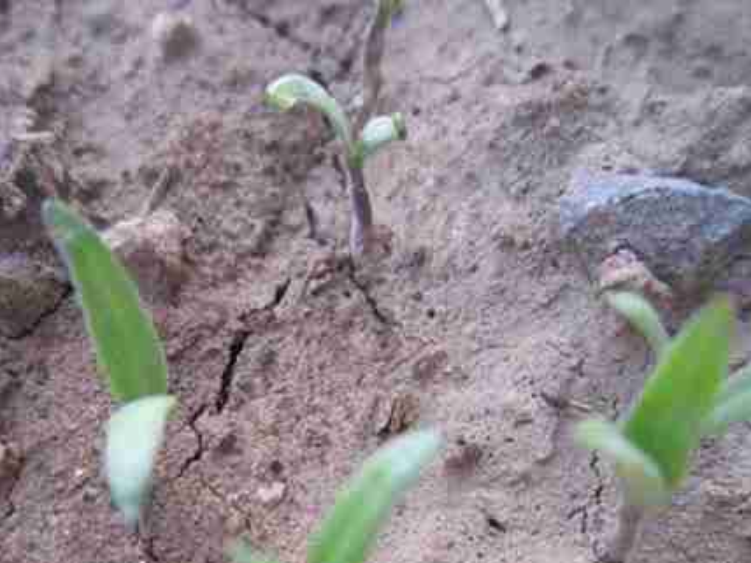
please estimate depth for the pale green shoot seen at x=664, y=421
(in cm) 11.9 cm.
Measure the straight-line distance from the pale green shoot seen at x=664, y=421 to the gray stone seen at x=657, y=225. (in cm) 4.2 cm.
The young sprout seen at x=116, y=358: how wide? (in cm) 0.7 cm.
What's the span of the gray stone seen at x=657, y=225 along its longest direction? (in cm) 2.5 cm.
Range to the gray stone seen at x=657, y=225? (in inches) 6.0 in.
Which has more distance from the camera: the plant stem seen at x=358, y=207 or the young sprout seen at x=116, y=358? The plant stem.
